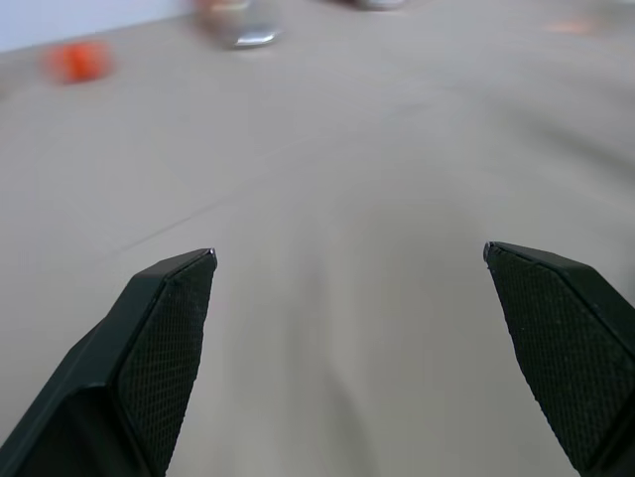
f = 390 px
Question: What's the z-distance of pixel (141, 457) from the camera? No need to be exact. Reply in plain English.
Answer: It's roughly 6 centimetres from the lens.

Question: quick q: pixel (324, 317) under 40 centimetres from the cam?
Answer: yes

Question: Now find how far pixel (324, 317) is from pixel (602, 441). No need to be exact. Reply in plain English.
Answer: roughly 12 centimetres

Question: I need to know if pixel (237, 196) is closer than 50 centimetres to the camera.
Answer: yes

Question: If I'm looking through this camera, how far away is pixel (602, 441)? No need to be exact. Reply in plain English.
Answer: Roughly 6 centimetres.

